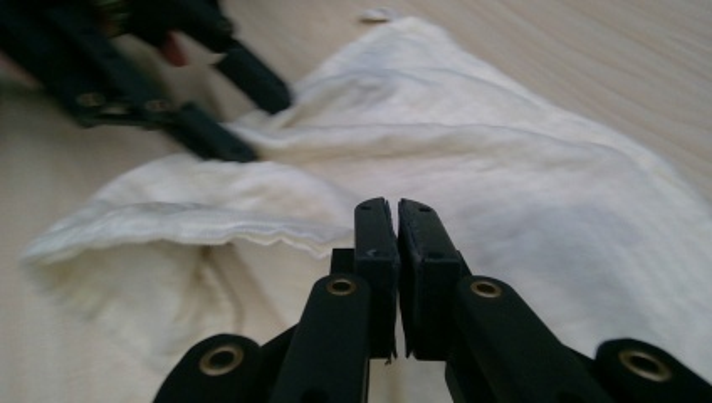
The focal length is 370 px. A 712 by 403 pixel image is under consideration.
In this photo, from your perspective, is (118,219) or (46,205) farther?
(46,205)

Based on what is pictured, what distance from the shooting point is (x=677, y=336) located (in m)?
0.14

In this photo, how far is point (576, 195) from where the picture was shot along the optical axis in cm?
17.4

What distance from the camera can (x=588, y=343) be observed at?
140 millimetres

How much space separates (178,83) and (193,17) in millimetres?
71

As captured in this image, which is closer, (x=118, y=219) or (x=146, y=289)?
(x=118, y=219)

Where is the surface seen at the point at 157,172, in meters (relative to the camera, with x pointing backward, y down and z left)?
(-0.161, -0.013, 0.088)

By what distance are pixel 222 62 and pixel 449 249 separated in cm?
16.3

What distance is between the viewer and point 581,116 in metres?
0.20

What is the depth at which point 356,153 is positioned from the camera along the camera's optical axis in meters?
0.19

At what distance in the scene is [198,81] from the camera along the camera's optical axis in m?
0.23

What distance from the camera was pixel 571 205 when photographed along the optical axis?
0.562 ft

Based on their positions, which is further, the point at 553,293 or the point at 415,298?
the point at 553,293

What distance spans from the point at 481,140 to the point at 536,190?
3.8 cm

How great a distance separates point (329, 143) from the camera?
0.18 m

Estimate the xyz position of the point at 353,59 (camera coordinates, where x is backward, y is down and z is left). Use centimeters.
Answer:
(-23.4, -9.1, 0.1)

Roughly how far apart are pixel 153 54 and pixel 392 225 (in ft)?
0.78
